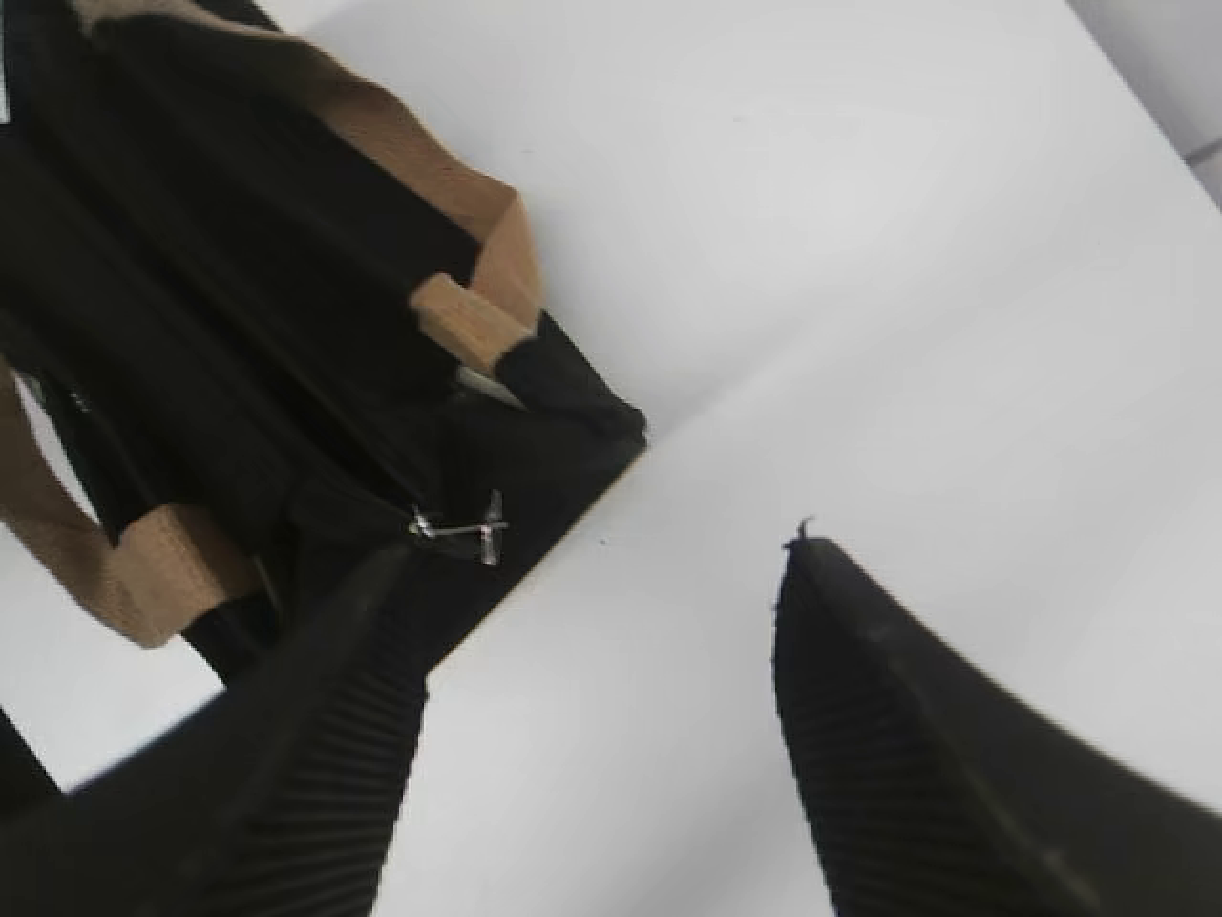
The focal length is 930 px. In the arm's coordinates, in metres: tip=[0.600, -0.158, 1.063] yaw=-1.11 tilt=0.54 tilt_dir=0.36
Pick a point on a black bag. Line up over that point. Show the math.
Black bag: pixel (210, 308)
Going straight down, the gripper lands at: (554, 554)
Offset right in the image ≈ -0.125 m
Offset up in the image ≈ 0.091 m
Image right, in the arm's axes = (cos(yaw), sin(yaw)) = (cos(-1.11), sin(-1.11)) = (0.445, -0.896)
Image up, in the arm's axes = (-sin(yaw), cos(yaw)) = (0.896, 0.445)
Move = offset right · image right + offset up · image up = -0.125 · (0.445, -0.896) + 0.091 · (0.896, 0.445) = (0.026, 0.152) m
Goal = tip + move = (0.600, -0.158) + (0.026, 0.152) = (0.626, -0.006) m
Distance to move = √(0.026² + 0.152²) = 0.154 m
Lined up already (within 0.02 m)? 0.154 ≥ 0.02, so no
